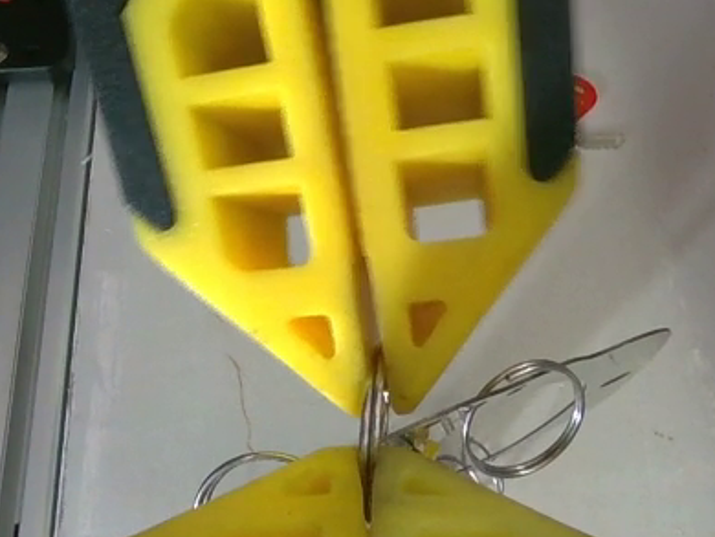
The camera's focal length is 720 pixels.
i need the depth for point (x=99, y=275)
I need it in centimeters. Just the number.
30.0
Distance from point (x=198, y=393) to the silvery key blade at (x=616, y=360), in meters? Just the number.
0.165
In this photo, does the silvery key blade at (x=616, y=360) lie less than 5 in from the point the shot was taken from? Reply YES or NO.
NO
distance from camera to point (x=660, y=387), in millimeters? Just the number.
285
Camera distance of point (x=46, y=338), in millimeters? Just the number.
290
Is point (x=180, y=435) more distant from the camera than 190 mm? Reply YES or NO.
YES
